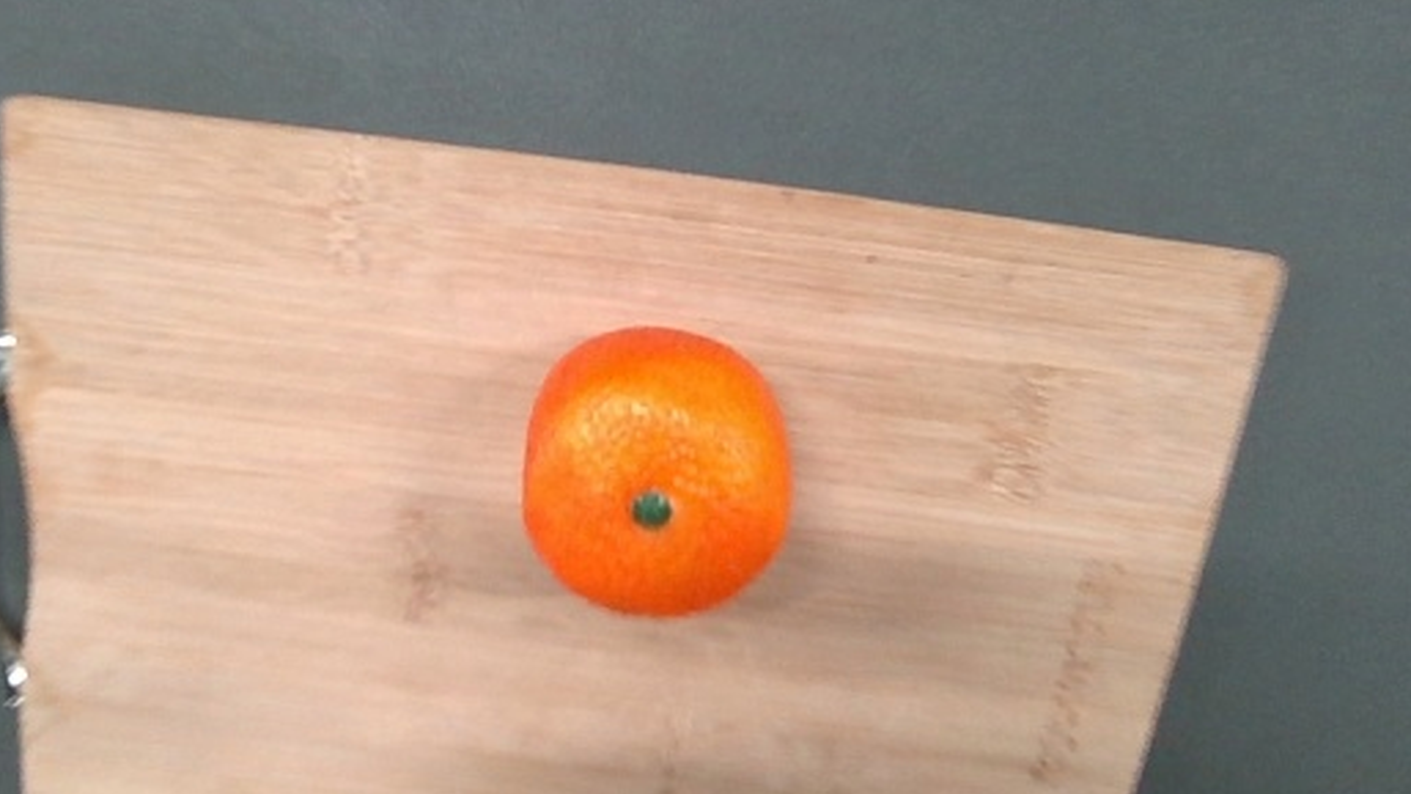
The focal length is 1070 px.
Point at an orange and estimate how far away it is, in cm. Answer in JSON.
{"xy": [657, 440], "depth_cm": 23.3}
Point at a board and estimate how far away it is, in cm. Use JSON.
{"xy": [317, 671], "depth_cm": 31.1}
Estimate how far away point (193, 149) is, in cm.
27.3
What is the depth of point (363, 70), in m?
0.277
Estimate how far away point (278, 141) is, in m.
0.271
